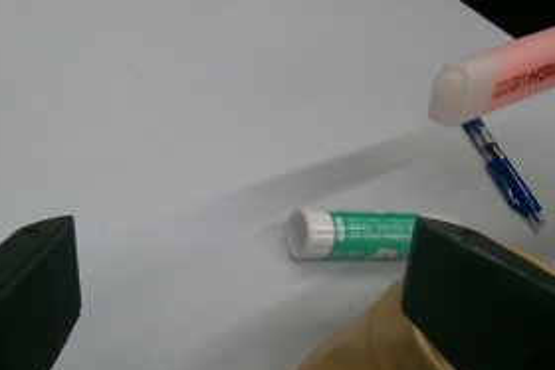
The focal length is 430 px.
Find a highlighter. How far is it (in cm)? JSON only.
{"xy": [502, 74], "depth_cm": 16.4}
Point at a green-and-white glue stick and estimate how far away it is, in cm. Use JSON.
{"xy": [330, 234], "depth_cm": 21.1}
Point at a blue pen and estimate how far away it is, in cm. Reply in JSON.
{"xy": [522, 202], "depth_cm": 29.5}
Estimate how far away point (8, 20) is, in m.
0.285
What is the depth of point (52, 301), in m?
0.087
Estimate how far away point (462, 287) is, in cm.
8.6
